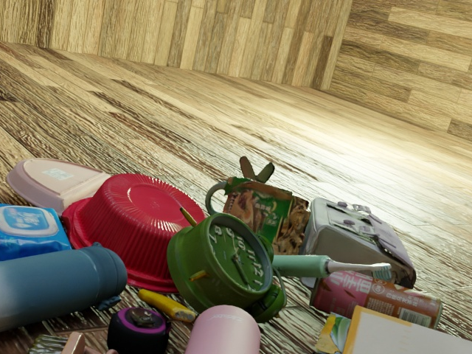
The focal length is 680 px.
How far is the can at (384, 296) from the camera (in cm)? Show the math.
Opposite edges: (313, 287), (441, 311)
Actual span across the view ≈ 15.4 cm
Span in pixels = √((441 − 313)² + (311 − 287)²) = 130 px
Depth = focal length × actual span ÷ span in pixels = 680 × 15.4 ÷ 130 = 80.6 cm
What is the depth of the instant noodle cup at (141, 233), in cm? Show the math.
Opposite edges: (61, 216), (204, 213)
Actual span across the view ≈ 17.1 cm
Span in pixels = √((204 − 61)² + (216 − 213)²) = 143 px
Depth = focal length × actual span ÷ span in pixels = 680 × 17.1 ÷ 143 = 81.3 cm
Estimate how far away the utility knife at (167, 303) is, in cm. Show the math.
Opposite edges: (138, 289), (193, 321)
Actual span across the view ≈ 6.3 cm
Span in pixels = √((193 − 138)² + (321 − 289)²) = 64 px
Depth = focal length × actual span ÷ span in pixels = 680 × 6.3 ÷ 64 = 66.9 cm
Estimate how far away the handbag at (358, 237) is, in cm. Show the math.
Opposite edges: (303, 237), (416, 273)
Actual span across the view ≈ 16.2 cm
Span in pixels = √((416 − 303)² + (273 − 237)²) = 119 px
Depth = focal length × actual span ÷ span in pixels = 680 × 16.2 ÷ 119 = 92.6 cm
